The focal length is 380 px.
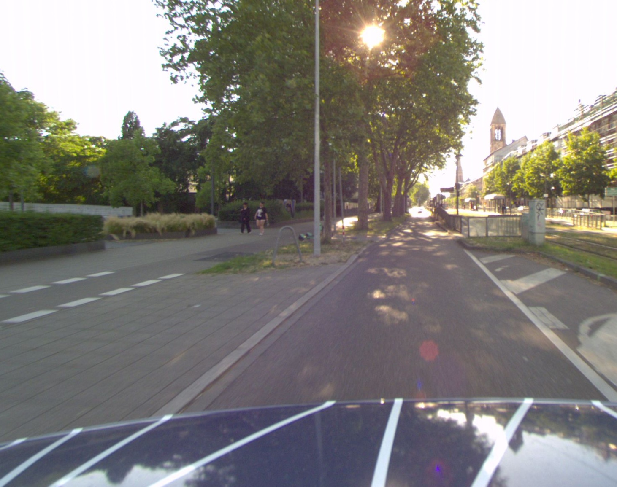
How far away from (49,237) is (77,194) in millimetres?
41584

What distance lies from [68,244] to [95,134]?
82074 mm

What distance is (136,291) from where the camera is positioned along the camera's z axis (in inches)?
322

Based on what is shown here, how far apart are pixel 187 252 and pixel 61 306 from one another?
6.54 meters

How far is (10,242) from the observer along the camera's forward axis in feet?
36.6

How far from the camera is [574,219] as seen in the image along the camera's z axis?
23714mm

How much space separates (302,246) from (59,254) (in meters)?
6.99

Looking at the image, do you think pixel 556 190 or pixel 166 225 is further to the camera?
pixel 556 190

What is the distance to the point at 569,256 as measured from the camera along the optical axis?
9.23 meters

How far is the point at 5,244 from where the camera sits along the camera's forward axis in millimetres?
11124

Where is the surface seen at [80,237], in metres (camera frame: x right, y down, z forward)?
(-6.23, -0.28, 13.05)

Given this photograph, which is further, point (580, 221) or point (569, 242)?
point (580, 221)

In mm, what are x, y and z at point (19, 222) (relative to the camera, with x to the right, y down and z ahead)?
(-6745, -623, 11401)

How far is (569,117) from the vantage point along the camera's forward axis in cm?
5639

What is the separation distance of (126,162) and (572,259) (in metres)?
27.1

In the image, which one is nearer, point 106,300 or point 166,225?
point 106,300

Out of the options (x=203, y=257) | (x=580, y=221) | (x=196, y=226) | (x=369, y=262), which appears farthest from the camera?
(x=580, y=221)

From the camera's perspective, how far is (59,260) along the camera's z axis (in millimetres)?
12390

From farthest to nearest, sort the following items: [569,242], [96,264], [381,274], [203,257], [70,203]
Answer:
[70,203]
[569,242]
[203,257]
[96,264]
[381,274]

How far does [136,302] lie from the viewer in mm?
7249

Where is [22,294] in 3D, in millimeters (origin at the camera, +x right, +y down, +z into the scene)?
(-4730, 815, 8205)

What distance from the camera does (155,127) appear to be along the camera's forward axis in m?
49.2

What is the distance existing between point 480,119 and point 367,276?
34.9 m
